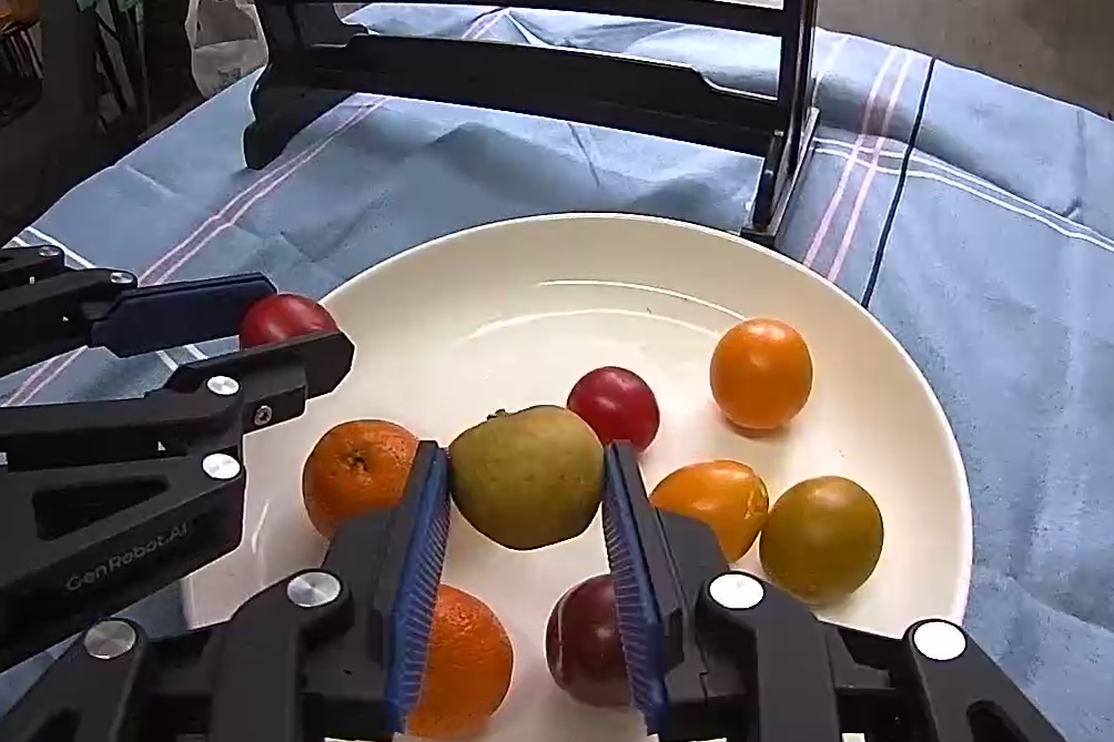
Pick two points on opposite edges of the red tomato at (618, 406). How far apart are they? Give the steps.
Physical size: about 3.2 cm
Endpoints: (585, 373), (651, 439)
Size in pixels = sqrt((651 - 585)^2 + (439 - 373)^2) = 93 px
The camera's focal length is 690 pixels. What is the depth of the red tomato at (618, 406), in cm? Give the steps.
Distance from the camera = focal length * physical size / size in pixels = 690 * 3.2 / 93 = 23.7 cm
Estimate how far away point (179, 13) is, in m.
1.37
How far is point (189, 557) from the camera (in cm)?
10.4
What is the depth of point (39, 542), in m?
0.08
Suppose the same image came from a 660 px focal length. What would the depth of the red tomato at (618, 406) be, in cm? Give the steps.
Distance from the camera = focal length * physical size / size in pixels = 660 * 3.2 / 93 = 22.7 cm
